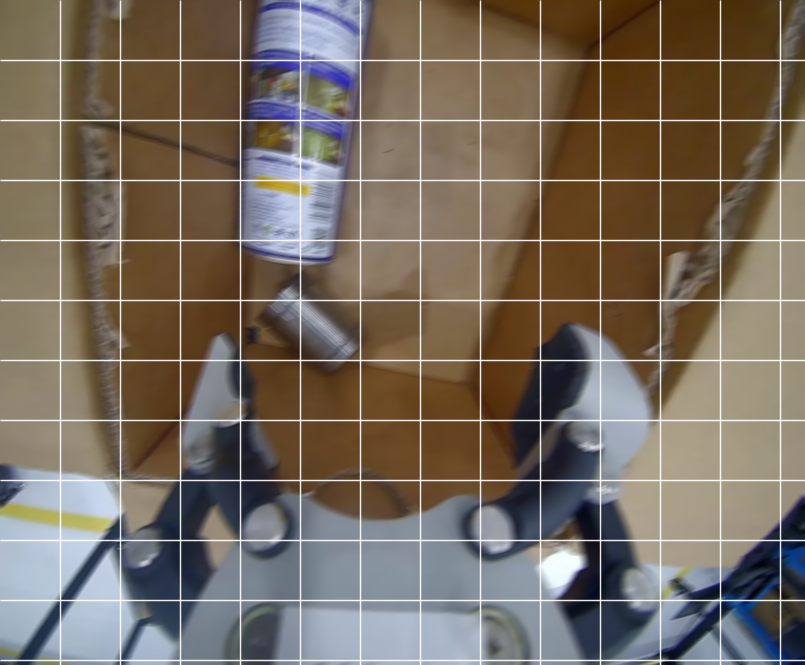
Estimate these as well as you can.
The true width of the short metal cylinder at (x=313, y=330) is 69 millimeters.
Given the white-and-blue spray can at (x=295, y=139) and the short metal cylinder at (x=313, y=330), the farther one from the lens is the short metal cylinder.
